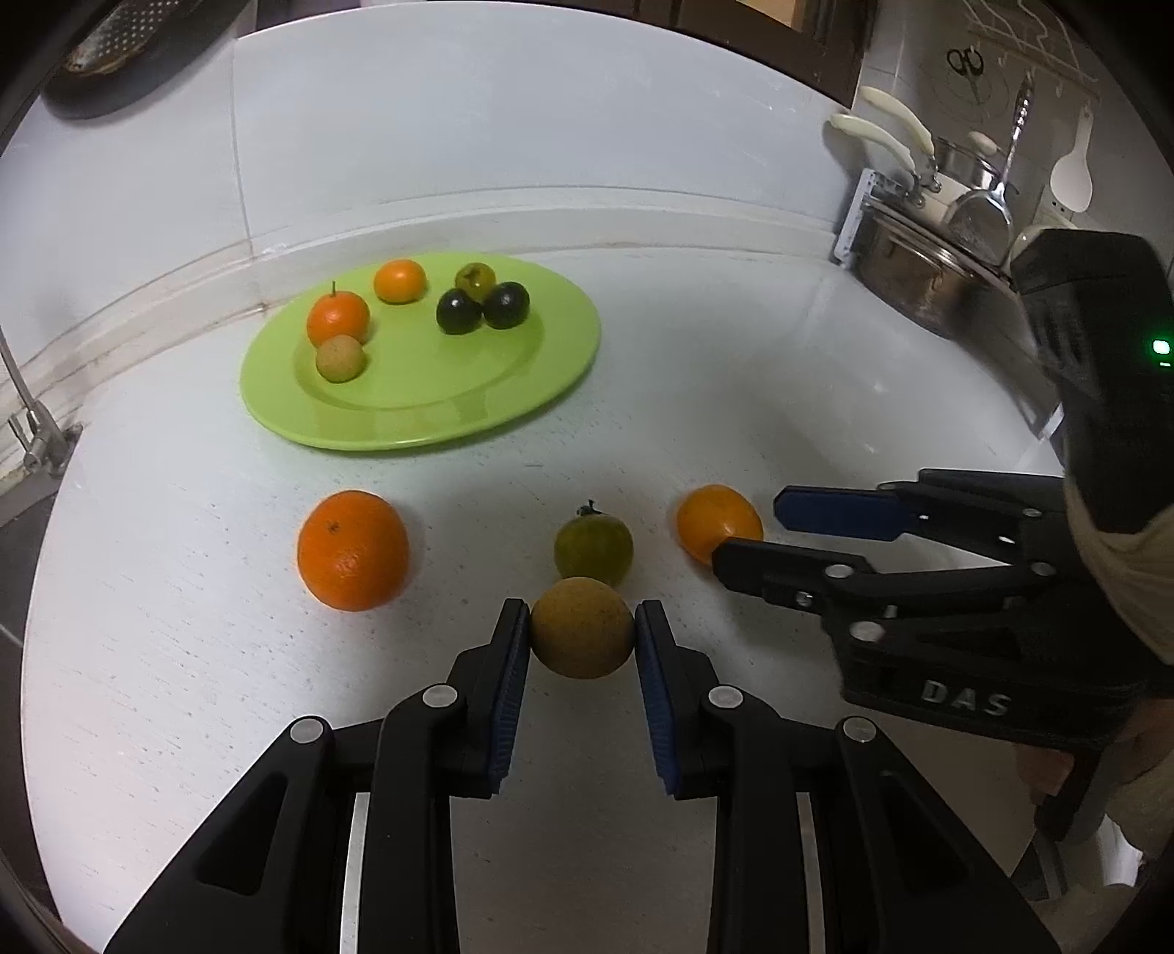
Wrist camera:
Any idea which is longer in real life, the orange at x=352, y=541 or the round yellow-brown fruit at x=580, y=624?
orange

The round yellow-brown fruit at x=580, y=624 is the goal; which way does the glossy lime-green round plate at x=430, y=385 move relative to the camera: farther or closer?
closer

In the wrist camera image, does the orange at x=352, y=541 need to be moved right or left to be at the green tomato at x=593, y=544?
right

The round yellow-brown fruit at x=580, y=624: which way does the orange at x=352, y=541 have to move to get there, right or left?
right

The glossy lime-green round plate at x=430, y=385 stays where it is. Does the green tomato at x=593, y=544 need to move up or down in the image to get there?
up

